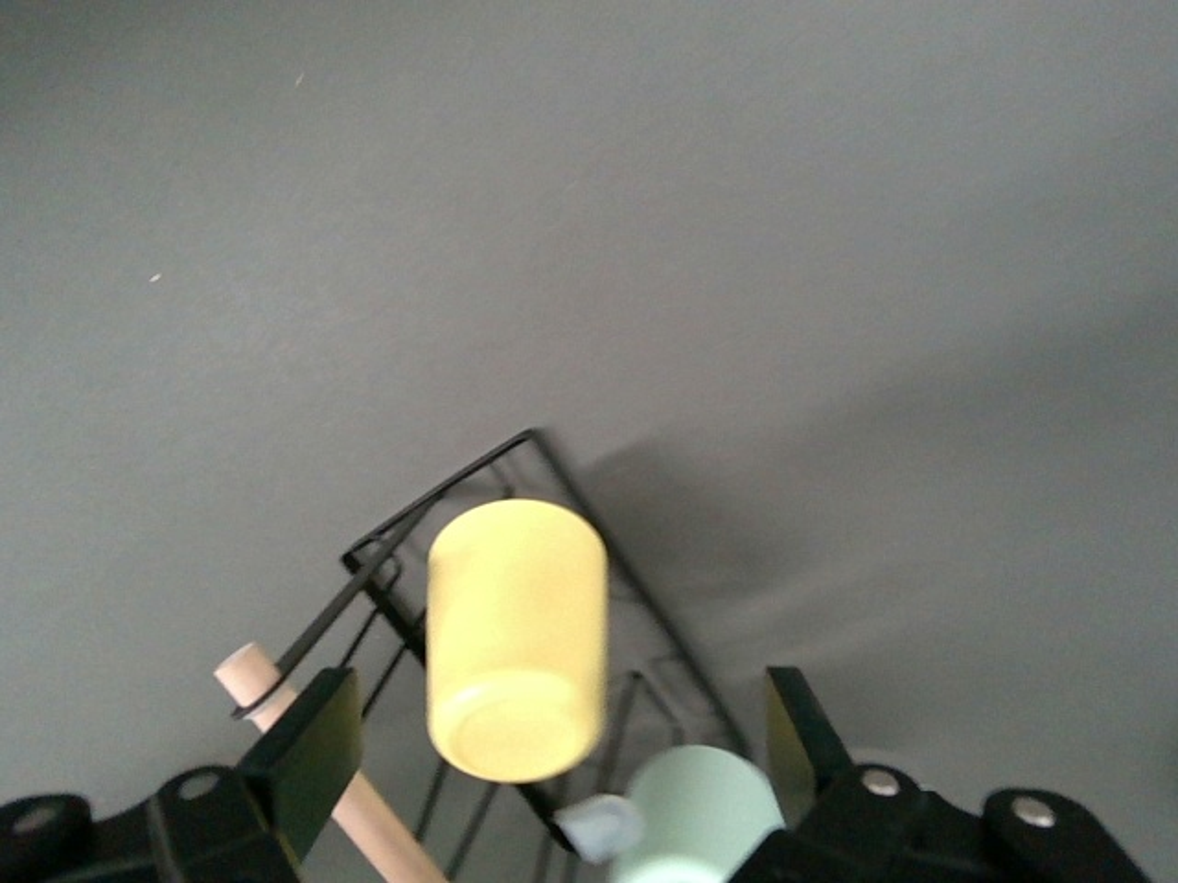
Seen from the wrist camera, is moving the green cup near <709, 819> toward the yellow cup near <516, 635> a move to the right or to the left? left
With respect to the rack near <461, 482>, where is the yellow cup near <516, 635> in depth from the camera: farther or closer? closer
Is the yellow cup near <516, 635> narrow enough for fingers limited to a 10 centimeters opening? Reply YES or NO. YES
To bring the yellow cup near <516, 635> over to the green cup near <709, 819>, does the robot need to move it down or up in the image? down
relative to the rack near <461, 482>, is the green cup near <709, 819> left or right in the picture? right
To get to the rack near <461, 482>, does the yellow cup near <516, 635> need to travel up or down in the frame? up
